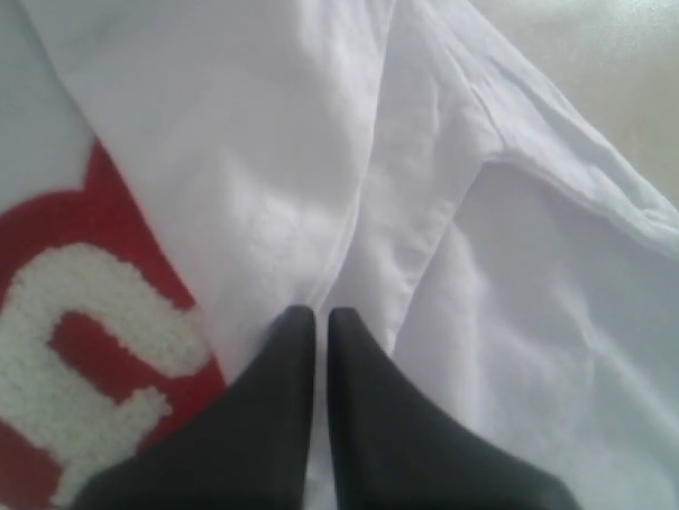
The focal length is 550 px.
The depth of the point at column 194, row 36 is 140 mm.
Comparing the point at column 16, row 317 and the point at column 578, row 216, the smaller distance from the camera belongs to the point at column 16, row 317.
Between the point at column 556, row 308 and the point at column 290, row 431, the one closer to the camera is the point at column 290, row 431.
The segment joining the point at column 556, row 308 and the point at column 431, row 152 has a length of 70 mm.
Out of the point at column 302, row 144 and the point at column 431, row 152, the one further from the camera is the point at column 431, row 152.
